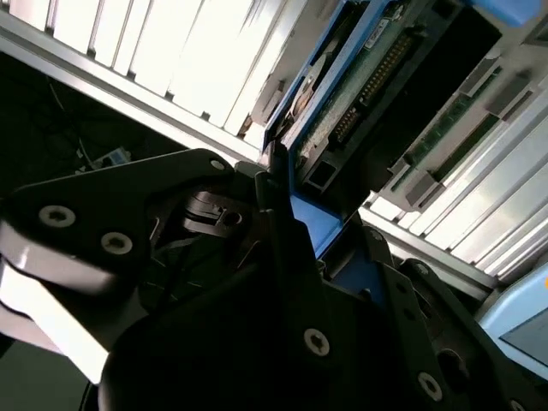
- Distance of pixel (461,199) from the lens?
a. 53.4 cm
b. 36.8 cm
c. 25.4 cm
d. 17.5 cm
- b.
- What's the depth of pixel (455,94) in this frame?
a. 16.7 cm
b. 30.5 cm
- b.
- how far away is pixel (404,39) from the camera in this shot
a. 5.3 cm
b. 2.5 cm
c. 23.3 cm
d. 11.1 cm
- d.
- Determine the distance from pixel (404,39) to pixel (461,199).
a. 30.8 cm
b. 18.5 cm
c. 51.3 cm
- a.
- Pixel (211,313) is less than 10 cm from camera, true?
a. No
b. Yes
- b.
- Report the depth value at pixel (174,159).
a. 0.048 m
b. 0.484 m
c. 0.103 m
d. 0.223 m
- c.
